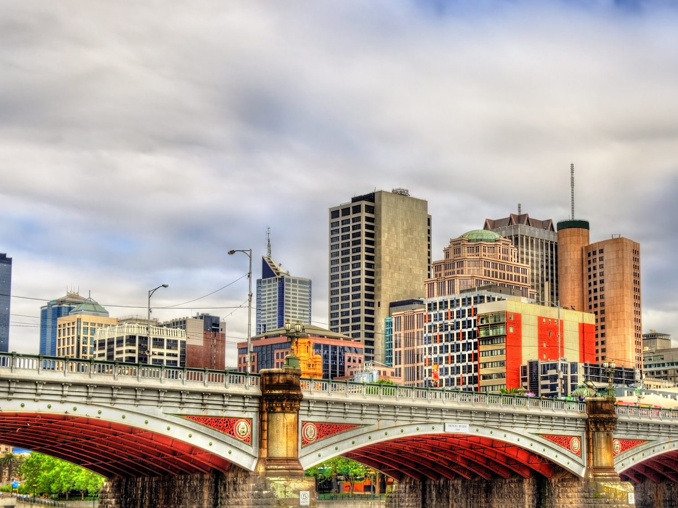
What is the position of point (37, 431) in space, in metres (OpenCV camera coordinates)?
(-16.85, 9.93, 62.32)

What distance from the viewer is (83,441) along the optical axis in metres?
65.8

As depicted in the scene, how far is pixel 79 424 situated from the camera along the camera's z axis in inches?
2342

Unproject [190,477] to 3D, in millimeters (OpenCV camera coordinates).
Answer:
(-9210, 13844, 68345)

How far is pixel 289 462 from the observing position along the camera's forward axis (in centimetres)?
6274

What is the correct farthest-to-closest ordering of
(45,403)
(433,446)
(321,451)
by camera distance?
(433,446)
(321,451)
(45,403)

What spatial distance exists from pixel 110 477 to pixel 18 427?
18343mm

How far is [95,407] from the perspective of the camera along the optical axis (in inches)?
2243

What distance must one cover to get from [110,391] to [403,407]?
20910 millimetres

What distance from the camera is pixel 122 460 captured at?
7064 centimetres

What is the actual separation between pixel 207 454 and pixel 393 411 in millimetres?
13784

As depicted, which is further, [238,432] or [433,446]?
[433,446]

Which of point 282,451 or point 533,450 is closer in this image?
point 282,451

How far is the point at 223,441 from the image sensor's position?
61.3 meters

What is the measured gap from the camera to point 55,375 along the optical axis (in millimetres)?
55873

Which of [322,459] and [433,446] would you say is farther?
[433,446]

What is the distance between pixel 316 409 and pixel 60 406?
53.1ft

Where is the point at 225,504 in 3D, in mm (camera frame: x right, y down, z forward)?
(-6624, 14681, 64468)

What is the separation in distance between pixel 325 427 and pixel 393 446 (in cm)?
1095

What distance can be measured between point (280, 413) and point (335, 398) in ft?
15.5

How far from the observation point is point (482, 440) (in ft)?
251

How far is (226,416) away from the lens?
61853mm

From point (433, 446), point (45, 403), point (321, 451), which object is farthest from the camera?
point (433, 446)
